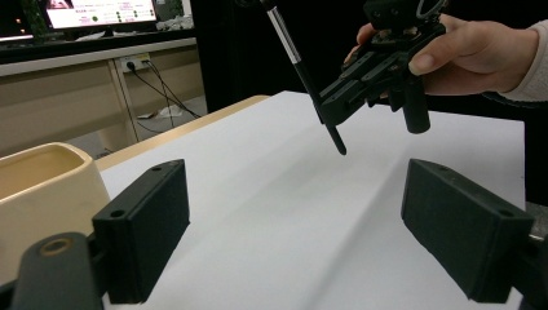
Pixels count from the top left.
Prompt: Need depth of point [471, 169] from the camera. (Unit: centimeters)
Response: Looks like 37.4 centimeters.

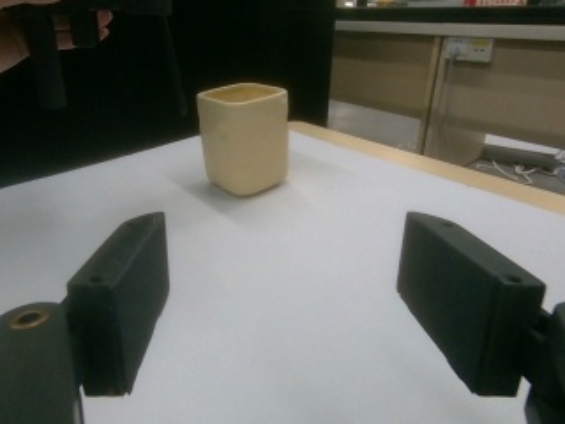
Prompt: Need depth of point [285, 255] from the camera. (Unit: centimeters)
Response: Looks like 34.8 centimeters.

